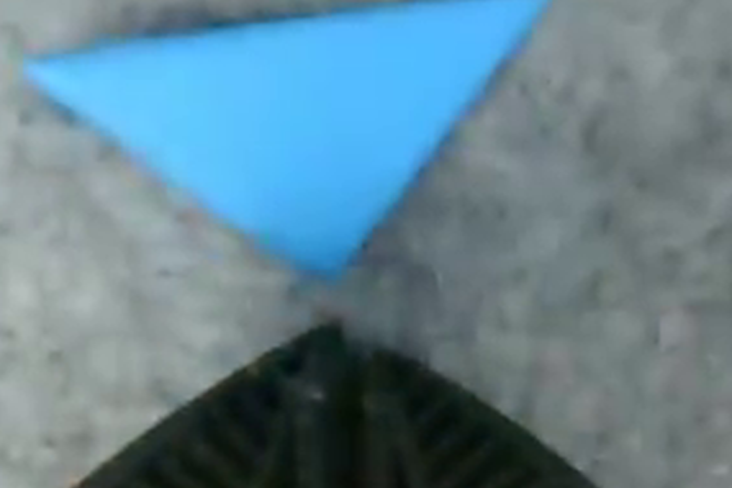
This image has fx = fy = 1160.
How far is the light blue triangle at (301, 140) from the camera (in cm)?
11.0
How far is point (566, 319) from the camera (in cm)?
12.1
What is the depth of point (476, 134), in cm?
11.6
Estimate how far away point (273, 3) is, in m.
0.113
